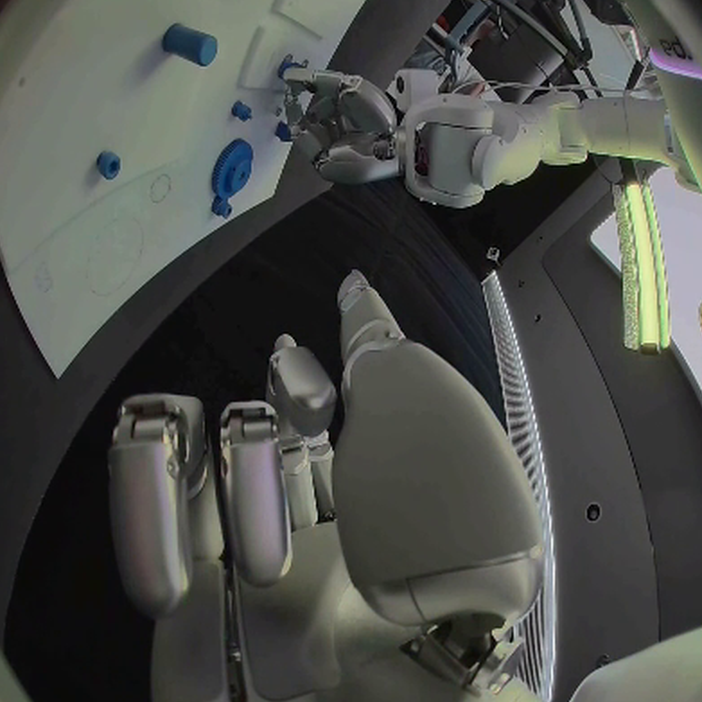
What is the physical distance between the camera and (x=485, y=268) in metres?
2.633

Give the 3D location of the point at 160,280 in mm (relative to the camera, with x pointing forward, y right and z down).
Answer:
(255, -246, -78)

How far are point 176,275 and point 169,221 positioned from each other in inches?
3.99

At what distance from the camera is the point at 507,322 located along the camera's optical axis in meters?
2.019

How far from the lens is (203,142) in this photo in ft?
0.597

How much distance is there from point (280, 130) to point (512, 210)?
2888 millimetres

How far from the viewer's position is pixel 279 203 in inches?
18.83

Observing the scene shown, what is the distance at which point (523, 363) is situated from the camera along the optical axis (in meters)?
1.630

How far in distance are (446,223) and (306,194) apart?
2.435 metres

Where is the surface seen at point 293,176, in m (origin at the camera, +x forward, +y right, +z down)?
(0.456, -0.120, -0.294)

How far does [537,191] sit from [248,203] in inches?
117.85

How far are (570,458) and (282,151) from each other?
1.674m

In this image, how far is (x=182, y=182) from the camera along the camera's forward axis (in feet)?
0.615

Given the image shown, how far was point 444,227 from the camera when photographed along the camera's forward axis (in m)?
2.563

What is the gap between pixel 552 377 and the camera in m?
1.334

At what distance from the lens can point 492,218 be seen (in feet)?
7.648

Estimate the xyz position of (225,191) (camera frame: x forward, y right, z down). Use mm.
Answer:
(247, -149, -156)

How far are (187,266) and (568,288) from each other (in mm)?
2361
